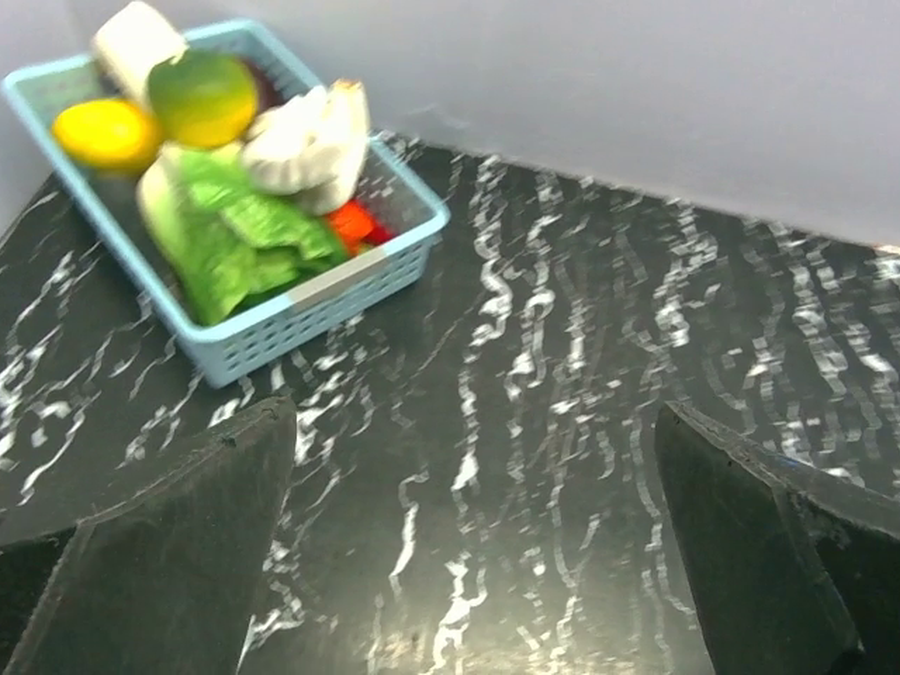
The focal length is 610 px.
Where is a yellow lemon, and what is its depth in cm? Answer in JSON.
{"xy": [106, 131], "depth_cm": 46.6}
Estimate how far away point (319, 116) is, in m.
0.447
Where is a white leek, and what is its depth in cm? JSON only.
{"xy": [137, 35], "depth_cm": 46.2}
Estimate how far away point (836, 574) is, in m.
0.075
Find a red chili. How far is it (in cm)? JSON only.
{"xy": [355, 222], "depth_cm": 50.1}
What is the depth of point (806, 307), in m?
0.624
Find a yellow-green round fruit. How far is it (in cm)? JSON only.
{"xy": [201, 96], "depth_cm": 42.8}
